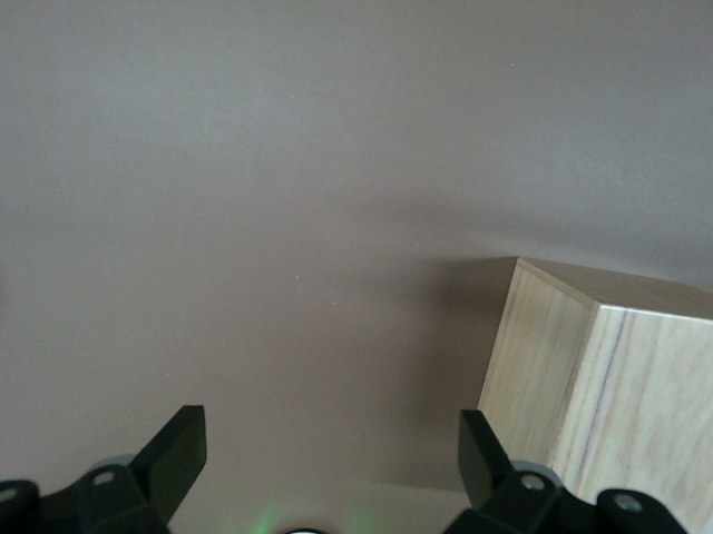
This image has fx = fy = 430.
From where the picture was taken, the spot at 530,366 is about 544 mm away.
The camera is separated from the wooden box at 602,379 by 442 mm.
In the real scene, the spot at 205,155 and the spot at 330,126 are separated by 172 mm, point to point.
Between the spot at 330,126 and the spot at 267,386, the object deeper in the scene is the spot at 267,386.
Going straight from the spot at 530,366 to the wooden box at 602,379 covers 108 mm.
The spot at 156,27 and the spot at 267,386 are 515 mm apart.
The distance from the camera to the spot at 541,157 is 593 mm.
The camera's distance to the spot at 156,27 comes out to 539 mm.
